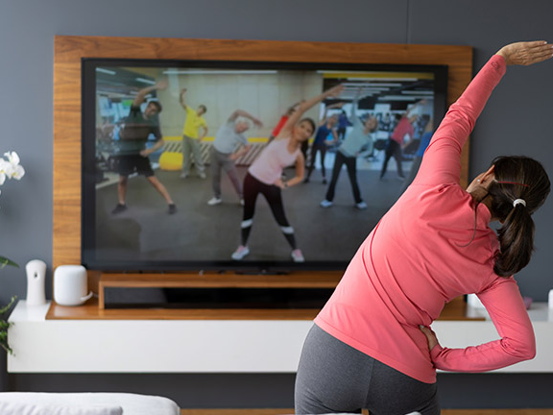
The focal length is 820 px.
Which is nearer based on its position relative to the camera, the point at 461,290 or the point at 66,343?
the point at 461,290

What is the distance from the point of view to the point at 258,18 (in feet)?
12.9

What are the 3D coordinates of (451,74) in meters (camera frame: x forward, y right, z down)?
(4.01, 0.86, -0.65)

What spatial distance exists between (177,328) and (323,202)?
93 centimetres

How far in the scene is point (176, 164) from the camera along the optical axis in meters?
3.89

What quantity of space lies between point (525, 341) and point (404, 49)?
7.28 feet

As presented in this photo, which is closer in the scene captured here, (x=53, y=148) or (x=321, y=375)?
(x=321, y=375)

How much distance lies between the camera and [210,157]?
390 cm

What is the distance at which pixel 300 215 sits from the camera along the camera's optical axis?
3982 mm

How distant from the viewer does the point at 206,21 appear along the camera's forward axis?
3.90 metres

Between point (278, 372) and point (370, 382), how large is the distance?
191 cm

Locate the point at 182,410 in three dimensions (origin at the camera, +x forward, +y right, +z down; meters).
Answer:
(4.03, -0.46, 1.00)

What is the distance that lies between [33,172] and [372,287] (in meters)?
2.34

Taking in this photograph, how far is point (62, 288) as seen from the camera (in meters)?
3.81

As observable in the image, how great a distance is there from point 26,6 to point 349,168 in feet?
5.62

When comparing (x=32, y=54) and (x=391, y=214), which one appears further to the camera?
(x=32, y=54)

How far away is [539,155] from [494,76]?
1938 millimetres

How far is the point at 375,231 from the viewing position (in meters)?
2.12

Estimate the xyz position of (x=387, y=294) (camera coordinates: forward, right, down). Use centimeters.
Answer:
(206, 28, 22)

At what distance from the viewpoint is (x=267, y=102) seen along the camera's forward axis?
390cm

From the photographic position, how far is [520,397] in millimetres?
4215
